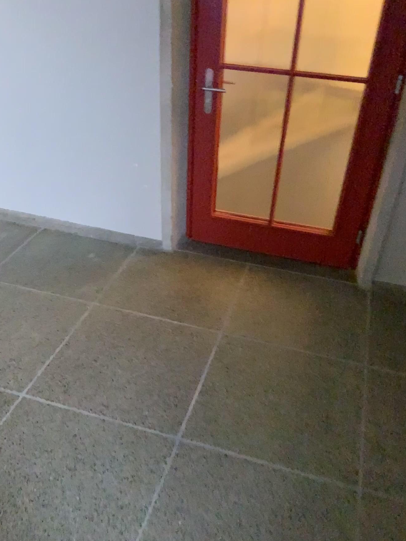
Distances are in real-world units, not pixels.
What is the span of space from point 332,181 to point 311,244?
0.40 m

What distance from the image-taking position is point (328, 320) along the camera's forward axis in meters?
2.65

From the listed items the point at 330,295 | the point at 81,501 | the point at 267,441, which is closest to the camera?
the point at 81,501

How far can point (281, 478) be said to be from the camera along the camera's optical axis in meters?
1.88

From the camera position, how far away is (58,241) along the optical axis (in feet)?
10.5

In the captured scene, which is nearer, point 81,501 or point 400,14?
point 81,501

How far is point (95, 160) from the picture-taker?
299 centimetres

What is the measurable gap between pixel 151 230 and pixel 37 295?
81 centimetres

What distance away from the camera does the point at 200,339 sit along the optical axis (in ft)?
8.21

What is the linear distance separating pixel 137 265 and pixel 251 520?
1.68 meters

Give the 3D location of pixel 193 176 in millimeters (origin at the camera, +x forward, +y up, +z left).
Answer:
(3011, 572, 59)

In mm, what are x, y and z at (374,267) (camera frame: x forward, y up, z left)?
(2818, 18, -983)

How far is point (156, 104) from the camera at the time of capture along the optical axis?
8.76ft

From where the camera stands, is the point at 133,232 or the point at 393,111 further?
the point at 133,232

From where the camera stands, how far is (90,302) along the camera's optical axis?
271cm

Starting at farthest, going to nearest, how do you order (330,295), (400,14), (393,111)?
(330,295) → (393,111) → (400,14)

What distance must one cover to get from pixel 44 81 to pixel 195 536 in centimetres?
244

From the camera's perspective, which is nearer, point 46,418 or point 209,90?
point 46,418

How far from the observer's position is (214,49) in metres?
2.58

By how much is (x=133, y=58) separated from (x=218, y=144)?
668mm

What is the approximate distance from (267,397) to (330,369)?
37 cm

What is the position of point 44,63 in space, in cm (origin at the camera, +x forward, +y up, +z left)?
(274, 115, 88)

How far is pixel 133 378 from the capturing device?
89.3 inches
